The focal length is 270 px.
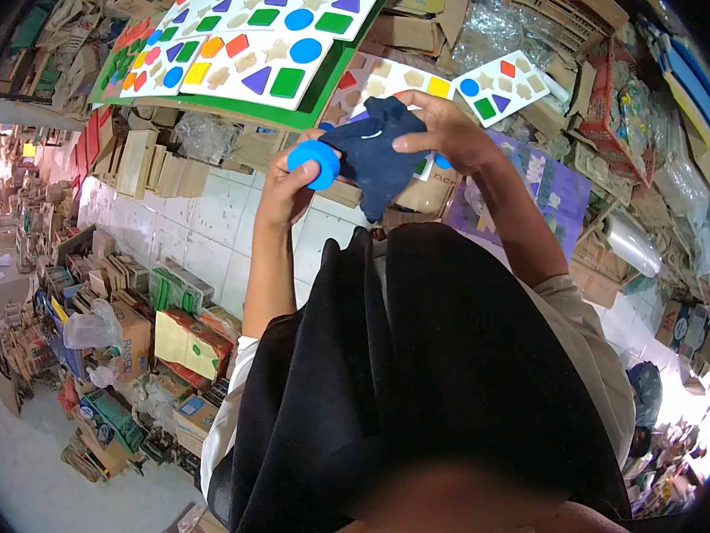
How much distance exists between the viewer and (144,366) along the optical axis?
130.4 centimetres

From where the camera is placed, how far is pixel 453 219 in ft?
3.13

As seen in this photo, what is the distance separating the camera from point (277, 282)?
35.3 cm

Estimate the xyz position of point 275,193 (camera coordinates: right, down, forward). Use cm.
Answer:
(-8.5, -7.9, 27.8)

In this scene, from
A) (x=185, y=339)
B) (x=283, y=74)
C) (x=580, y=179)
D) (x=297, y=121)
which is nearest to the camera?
(x=283, y=74)

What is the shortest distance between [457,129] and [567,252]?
3.426ft

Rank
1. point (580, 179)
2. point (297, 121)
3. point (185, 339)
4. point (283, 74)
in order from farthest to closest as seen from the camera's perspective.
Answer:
point (185, 339) → point (580, 179) → point (297, 121) → point (283, 74)

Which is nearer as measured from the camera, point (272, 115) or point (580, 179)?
point (272, 115)

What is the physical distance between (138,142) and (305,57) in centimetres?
137.9

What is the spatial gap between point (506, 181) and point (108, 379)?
6.074ft

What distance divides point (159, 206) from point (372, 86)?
1913 millimetres

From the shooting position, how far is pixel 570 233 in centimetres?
88.0

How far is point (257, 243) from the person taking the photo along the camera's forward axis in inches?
12.97

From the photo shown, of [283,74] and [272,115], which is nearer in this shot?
[283,74]

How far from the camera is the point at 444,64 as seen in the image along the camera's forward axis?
2.102 feet

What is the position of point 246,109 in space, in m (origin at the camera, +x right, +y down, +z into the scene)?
(-0.213, -0.316, 0.451)

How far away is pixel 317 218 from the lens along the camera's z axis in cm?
148.3

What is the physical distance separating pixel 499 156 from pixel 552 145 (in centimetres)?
91.9

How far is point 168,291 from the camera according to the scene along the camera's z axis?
1.45 metres

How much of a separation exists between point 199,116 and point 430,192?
1036 millimetres

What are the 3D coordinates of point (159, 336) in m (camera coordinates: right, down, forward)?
(-1.207, 0.436, 1.339)

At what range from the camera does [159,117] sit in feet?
3.18
